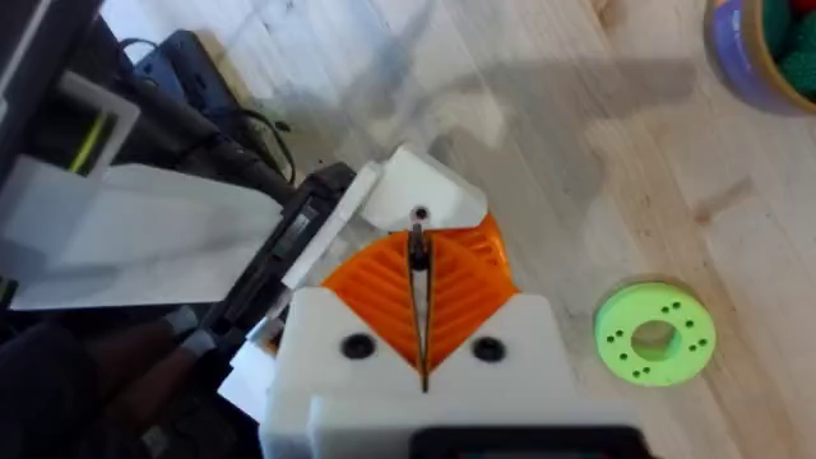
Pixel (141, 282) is 9.4 inches above the work surface.
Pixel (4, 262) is 11.0 inches above the work surface.
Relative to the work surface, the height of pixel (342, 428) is 13.0 inches.
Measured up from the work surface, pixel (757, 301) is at 0.0 inches.
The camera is 15.1 inches above the work surface.
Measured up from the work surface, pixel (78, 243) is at 10.3 inches.
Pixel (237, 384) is 7.4 inches above the work surface.
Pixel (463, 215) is 6.8 inches above the work surface.
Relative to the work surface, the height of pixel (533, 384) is 12.1 inches.
